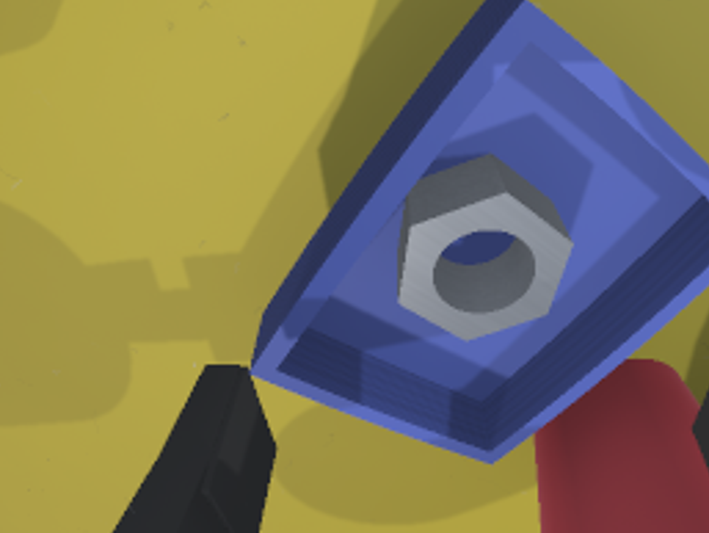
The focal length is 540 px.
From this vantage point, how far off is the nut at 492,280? 117 millimeters.
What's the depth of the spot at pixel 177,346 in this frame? 148 millimeters.
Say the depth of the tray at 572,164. 106 millimeters.
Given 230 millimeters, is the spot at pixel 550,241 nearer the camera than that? Yes.
